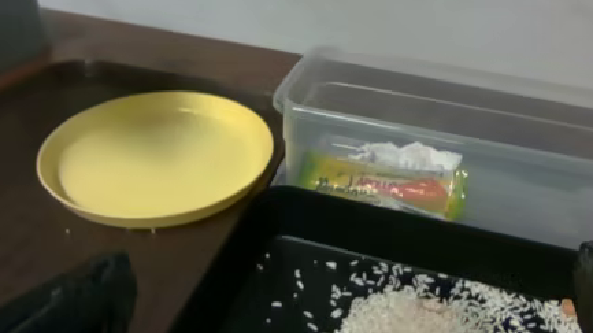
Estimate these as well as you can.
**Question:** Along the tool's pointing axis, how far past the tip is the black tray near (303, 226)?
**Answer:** 19.0 cm

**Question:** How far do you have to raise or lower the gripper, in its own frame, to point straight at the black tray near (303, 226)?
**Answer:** down 13.1 cm

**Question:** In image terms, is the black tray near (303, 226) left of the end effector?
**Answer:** yes

